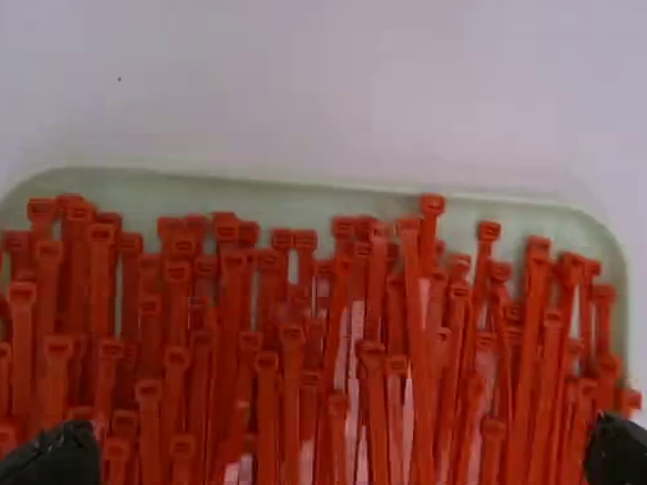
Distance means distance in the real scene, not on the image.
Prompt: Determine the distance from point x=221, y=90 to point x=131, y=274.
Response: 0.09 meters

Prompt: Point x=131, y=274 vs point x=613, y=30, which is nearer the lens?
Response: point x=131, y=274

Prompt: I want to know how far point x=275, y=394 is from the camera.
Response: 0.20 meters

